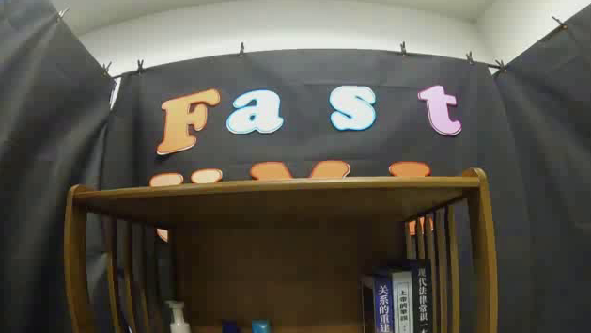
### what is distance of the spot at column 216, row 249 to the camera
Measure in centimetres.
Approximately 66.1 cm

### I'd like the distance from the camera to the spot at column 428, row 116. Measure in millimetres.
Approximately 1190 mm

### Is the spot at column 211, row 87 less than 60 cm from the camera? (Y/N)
N

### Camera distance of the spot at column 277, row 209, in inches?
Approximately 17.5 in

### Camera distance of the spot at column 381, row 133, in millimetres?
Approximately 1153 mm

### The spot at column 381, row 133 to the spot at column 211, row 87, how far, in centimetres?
Approximately 75.9 cm

